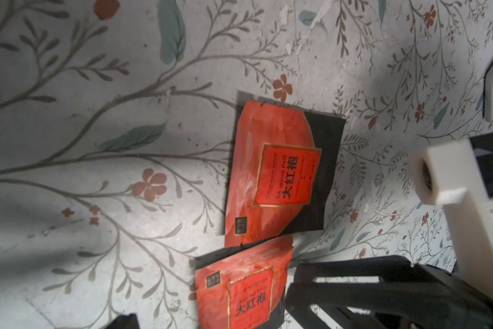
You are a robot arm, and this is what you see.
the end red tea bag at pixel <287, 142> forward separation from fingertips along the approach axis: 8.5 centimetres
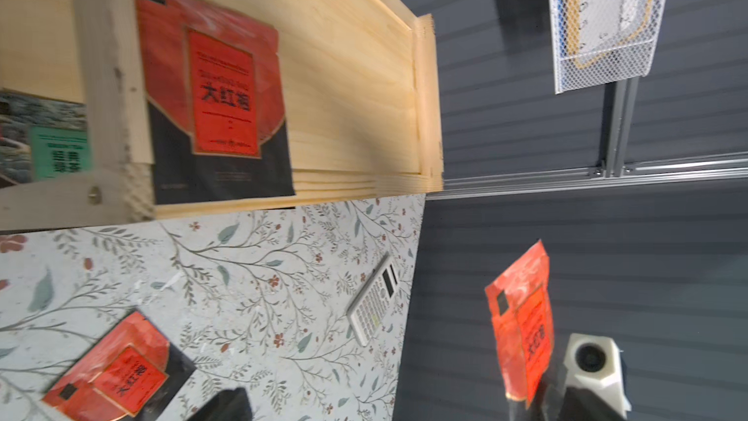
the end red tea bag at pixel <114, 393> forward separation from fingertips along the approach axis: 12.8 centimetres
